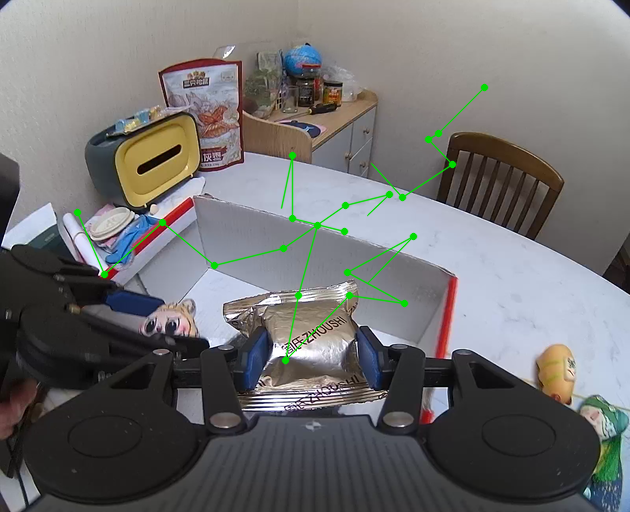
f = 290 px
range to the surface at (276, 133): 59.5 cm
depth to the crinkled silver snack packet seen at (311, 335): 14.0 cm
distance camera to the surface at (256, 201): 48.4 cm
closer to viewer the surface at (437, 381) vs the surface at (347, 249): the surface at (437, 381)
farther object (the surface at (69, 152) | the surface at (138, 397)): the surface at (69, 152)
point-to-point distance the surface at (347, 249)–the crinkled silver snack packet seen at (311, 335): 13.1 cm
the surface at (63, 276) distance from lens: 13.6 cm
